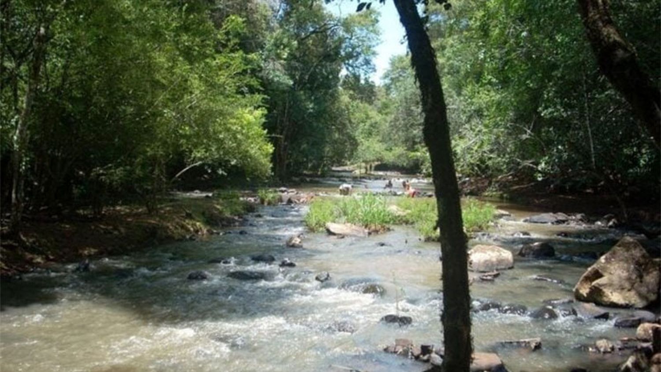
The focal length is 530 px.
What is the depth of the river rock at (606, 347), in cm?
739.5
